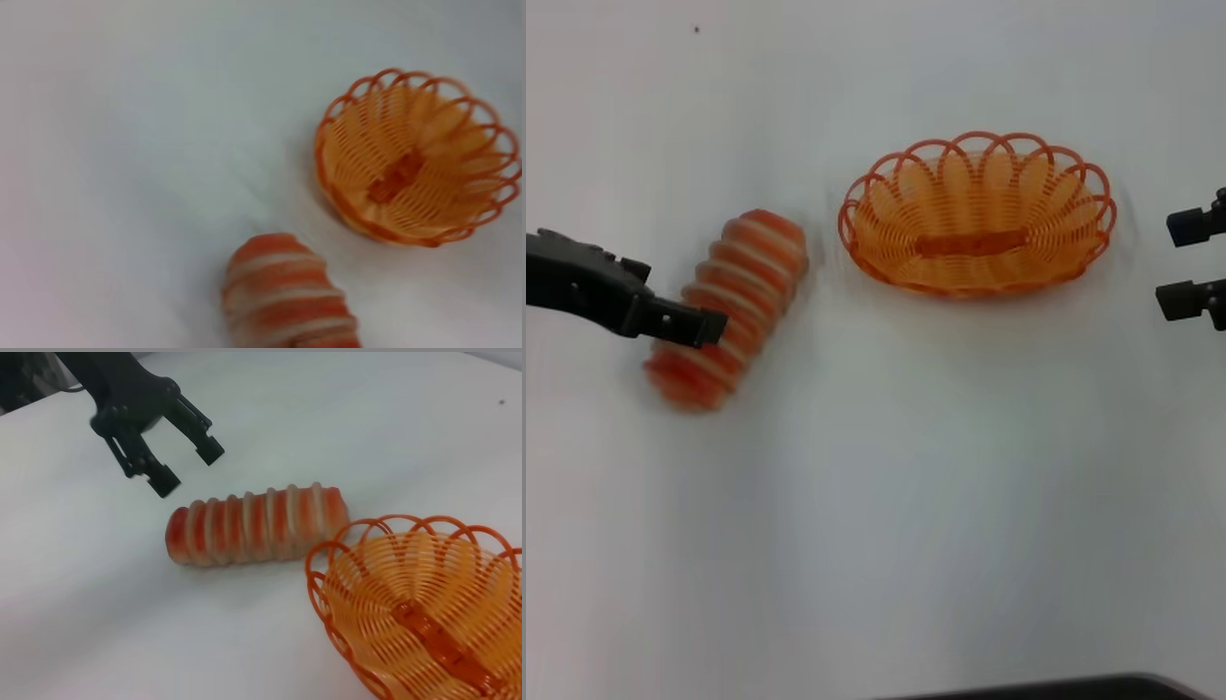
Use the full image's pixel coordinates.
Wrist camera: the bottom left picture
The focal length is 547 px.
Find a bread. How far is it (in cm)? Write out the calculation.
Pixel: (259, 523)
Edge pixels: (166, 543), (348, 512)
Apparent span = √((348 − 166)² + (543 − 512)²) = 185 px
Real span ≈ 15.7 cm
Depth = focal length × real span ÷ apparent span = 547 × 15.7 ÷ 185 = 46.4 cm
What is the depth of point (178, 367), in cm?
87.7
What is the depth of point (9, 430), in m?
0.861
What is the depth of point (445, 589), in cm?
37.9
